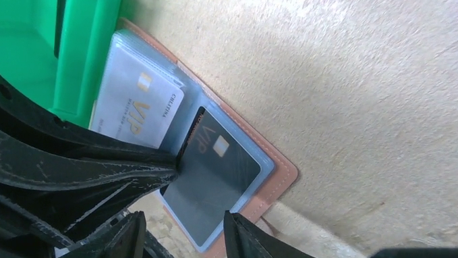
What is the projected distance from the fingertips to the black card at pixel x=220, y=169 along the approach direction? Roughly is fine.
Around 3 centimetres
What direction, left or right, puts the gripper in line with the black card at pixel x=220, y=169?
Right
